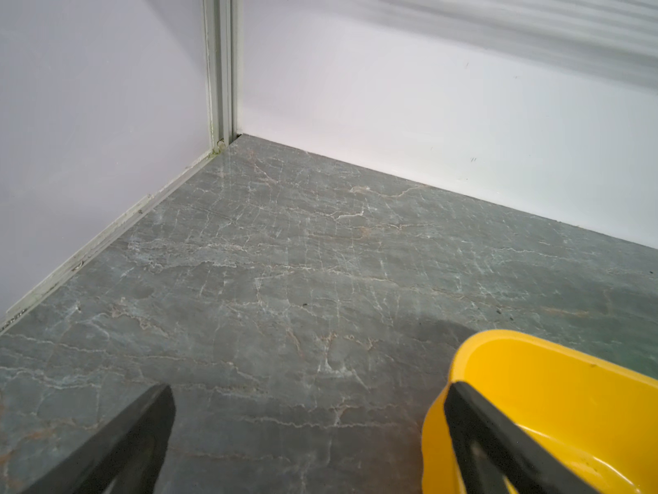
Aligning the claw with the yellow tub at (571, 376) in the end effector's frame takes 15 centimetres to the right and 5 centimetres down.
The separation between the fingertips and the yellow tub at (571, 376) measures 17 centimetres.
